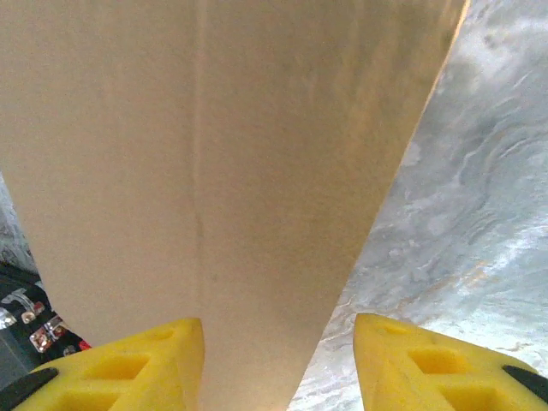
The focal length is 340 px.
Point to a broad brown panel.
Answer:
(223, 171)

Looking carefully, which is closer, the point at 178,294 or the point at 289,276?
the point at 289,276

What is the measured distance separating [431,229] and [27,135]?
0.787 feet

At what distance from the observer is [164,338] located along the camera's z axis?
8.0 centimetres

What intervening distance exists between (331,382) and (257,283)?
12.6 cm

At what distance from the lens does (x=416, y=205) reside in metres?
0.156

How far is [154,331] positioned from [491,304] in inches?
6.36

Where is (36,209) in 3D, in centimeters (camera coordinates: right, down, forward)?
(-17.3, 0.2, 24.0)

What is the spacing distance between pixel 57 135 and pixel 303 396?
26.8cm

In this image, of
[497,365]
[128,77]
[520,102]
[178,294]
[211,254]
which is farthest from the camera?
[178,294]

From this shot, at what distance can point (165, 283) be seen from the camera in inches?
8.52

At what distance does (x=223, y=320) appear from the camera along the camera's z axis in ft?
0.685

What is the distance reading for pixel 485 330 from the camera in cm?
17.4

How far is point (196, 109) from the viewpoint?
15.2 cm

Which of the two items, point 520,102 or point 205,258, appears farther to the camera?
point 205,258

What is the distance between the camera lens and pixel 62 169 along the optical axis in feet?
0.683

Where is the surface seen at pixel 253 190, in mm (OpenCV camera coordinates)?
(-11, -7, 159)

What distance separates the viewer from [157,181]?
181mm
